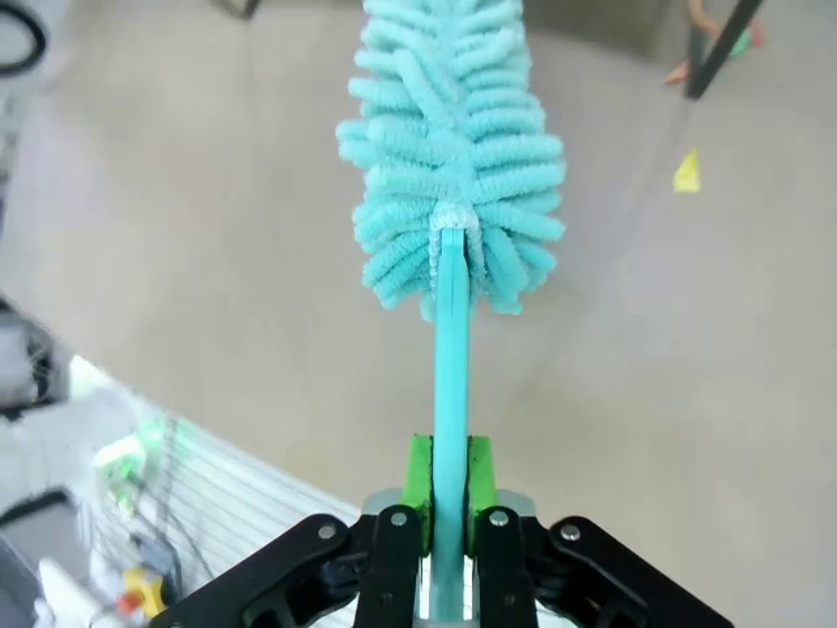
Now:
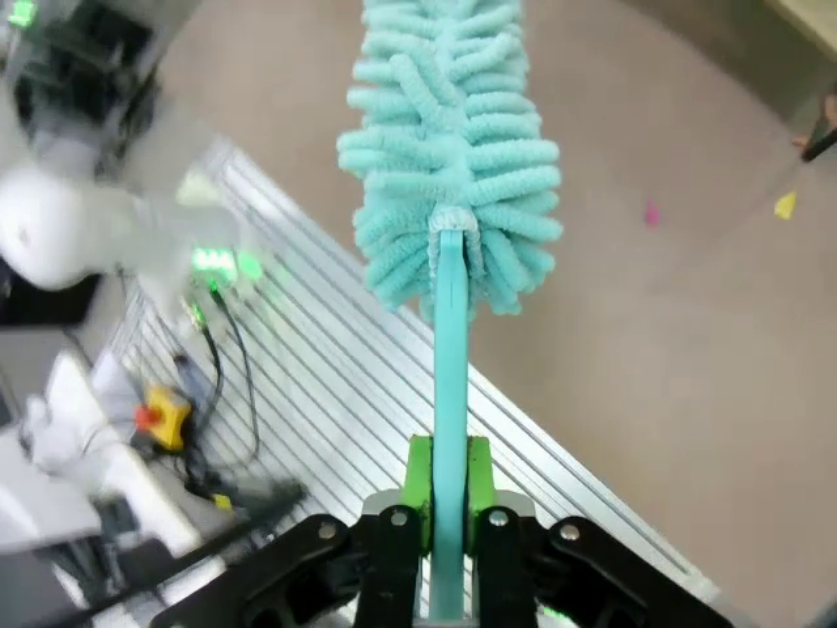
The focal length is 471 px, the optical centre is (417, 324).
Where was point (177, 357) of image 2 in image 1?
[132, 538]
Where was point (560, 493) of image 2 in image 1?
hidden
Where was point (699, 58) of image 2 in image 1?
hidden
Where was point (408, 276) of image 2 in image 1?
moved
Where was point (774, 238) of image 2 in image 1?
[685, 225]
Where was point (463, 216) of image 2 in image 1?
moved
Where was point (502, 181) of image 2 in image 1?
moved
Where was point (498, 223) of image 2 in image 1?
moved
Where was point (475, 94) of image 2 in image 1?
moved
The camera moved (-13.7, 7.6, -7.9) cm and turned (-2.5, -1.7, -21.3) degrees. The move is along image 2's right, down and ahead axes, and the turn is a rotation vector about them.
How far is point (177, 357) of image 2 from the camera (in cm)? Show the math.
Match in image 1: (132, 538)
Lens distortion: too large to triangulate
Estimated depth ≈ 73.0 cm
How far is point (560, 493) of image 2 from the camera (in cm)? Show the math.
Match in image 1: hidden, so can't triangulate
Estimated depth ≈ 56.7 cm
